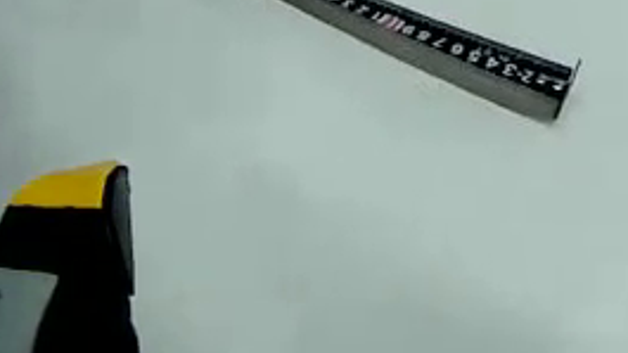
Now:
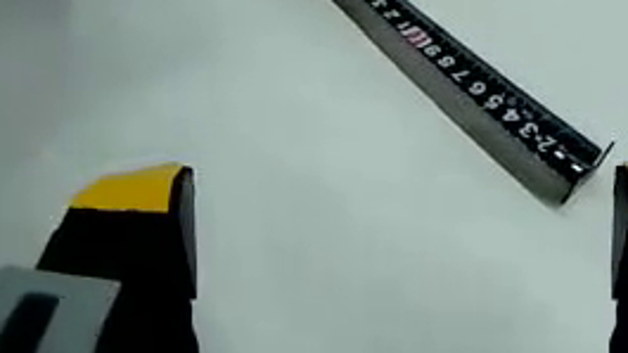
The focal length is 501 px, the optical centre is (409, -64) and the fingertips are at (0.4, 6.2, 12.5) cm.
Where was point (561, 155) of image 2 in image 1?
[542, 81]
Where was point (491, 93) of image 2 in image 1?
[469, 50]
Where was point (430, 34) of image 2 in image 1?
[401, 17]
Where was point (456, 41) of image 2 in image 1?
[425, 17]
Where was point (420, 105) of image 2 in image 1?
[409, 76]
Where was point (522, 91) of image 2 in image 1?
[493, 41]
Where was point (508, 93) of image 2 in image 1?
[483, 46]
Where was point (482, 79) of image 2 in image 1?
[458, 41]
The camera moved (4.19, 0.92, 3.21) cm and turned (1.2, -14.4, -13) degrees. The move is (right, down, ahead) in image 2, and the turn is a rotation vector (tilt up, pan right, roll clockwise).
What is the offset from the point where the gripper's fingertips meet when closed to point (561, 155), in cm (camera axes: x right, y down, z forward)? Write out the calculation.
Same point in image 1: (542, 81)
Lens distortion: too large to triangulate
Depth by eye ≈ 17.6 cm
Right of the camera ≈ 5.9 cm
Down from the camera ≈ 8.5 cm
From the fingertips = (right, down, depth) - fingertips = (5.9, 8.5, 17.6) - (0.4, 6.2, 12.5) = (5.5, 2.3, 5.1) cm
Between the fingers? no
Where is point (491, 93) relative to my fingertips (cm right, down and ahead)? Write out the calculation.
Same point in image 1: (469, 50)
Lens distortion: small
Without the rotation = (469, 50) rotated by (-1.2, 14.4, 13) degrees = (572, 94)
Disparity in x = 572 - 491 = 81 px
Pixels from centre = 572 - 409 = 163 px
Depth = (focal length × move right - pixels from centre × move ahead) / disparity = (501 × 4.19 - 163 × 3.21) / 81 = (2099.19 - 523.23) / 81 = 1575.96 / 81 = 19.5 cm
Right of the camera ≈ 3.4 cm
Down from the camera ≈ 6.4 cm
From the fingertips = (right, down, depth) - fingertips = (3.4, 6.4, 19.5) - (0.4, 6.2, 12.5) = (3.0, 0.2, 7.0) cm
Between the fingers? no
